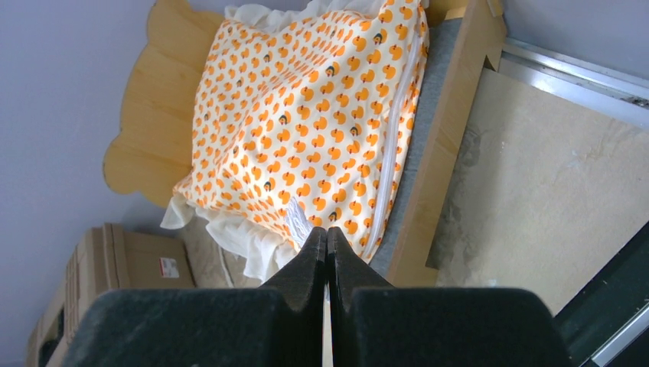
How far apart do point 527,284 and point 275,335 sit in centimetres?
38.8

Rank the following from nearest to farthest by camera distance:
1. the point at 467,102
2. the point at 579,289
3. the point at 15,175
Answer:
the point at 579,289 < the point at 467,102 < the point at 15,175

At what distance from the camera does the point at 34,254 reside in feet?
2.314

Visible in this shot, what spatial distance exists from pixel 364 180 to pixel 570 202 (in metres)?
0.215

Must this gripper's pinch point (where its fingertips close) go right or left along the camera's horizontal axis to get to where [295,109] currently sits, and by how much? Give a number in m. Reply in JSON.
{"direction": "left", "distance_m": 0.039}

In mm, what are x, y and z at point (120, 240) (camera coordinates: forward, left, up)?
(710, 454, -113)

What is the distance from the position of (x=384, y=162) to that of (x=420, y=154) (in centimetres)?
4.1

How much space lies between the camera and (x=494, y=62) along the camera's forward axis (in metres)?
0.423

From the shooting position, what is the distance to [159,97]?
0.608 metres

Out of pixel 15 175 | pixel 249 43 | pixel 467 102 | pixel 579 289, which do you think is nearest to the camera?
pixel 579 289

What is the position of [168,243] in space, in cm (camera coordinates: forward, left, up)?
(81.3, 39.9, -13.6)

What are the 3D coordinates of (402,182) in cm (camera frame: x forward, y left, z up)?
(37.6, -8.2, 0.7)

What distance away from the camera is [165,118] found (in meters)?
0.619

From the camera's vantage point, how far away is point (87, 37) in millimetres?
546

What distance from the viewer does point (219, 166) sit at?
0.461 meters

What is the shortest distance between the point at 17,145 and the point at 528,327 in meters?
0.796

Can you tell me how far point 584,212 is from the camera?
0.332m

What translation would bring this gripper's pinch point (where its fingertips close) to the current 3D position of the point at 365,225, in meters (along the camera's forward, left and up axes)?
(0.211, -0.040, -0.014)

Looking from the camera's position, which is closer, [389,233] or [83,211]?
[389,233]

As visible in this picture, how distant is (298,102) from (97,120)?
1.540 feet

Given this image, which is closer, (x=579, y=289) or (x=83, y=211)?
(x=579, y=289)

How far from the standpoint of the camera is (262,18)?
0.607 meters

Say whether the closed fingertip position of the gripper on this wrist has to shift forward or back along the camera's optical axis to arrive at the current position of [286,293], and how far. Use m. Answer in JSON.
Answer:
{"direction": "back", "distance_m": 0.067}

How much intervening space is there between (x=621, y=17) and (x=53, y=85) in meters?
0.777

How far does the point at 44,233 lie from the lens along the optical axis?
0.691m

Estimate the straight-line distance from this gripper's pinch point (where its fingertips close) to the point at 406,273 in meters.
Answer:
0.221
